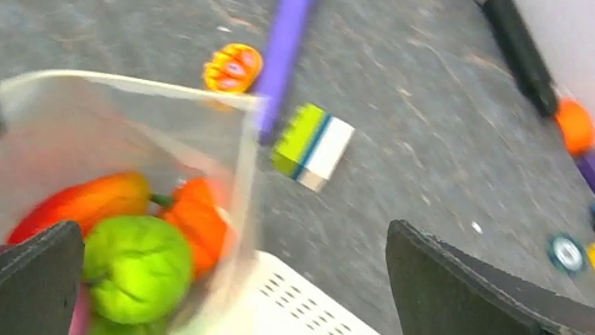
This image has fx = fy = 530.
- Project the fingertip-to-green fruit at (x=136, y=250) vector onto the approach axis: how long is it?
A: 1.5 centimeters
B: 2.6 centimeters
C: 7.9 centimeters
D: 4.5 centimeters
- C
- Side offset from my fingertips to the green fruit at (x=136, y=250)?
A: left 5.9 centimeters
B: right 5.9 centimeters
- A
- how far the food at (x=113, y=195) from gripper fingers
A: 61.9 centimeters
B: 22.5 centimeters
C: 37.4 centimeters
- B
